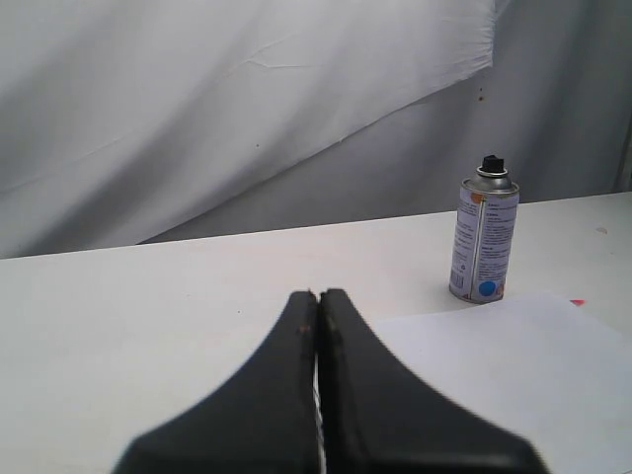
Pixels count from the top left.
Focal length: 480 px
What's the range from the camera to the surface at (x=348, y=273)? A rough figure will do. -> approximately 24 inches
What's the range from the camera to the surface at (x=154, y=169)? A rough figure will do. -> approximately 36 inches
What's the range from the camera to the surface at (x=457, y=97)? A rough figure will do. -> approximately 43 inches
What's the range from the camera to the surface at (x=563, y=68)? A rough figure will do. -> approximately 44 inches
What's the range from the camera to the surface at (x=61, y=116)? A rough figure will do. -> approximately 33 inches
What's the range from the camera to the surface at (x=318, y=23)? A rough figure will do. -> approximately 36 inches
